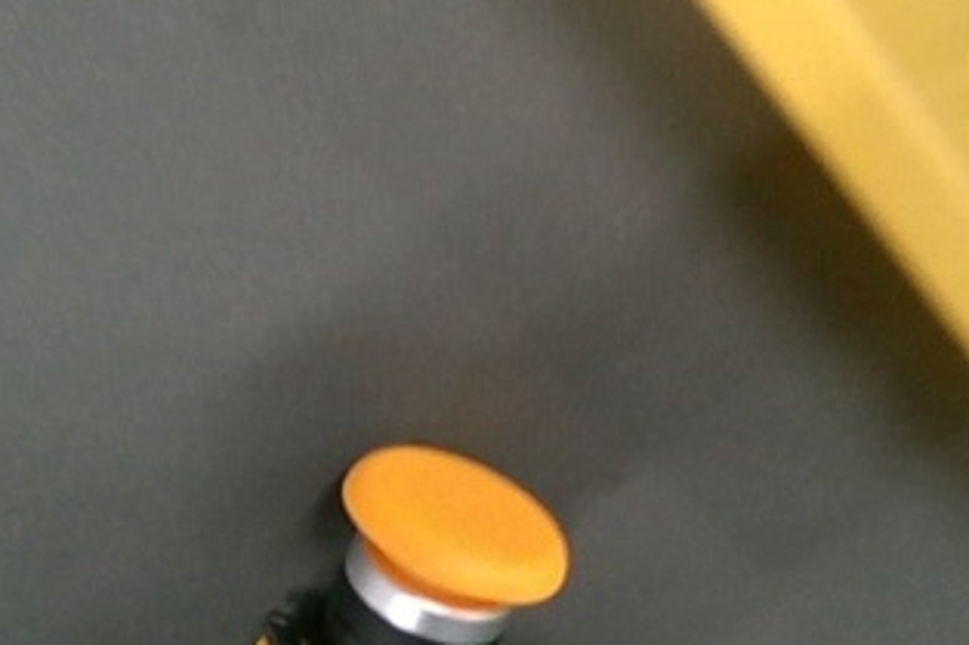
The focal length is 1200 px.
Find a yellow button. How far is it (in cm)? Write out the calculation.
Position in the image: (449, 526)
Endpoints: (343, 493), (566, 567)
Span in pixels = √((566 - 343)² + (567 - 493)²) = 235 px
Actual span ≈ 3.9 cm
Depth = focal length · actual span / span in pixels = 1200 · 3.9 / 235 = 19.9 cm
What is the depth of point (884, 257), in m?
0.217
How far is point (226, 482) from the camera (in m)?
0.209
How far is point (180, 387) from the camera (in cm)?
20.3
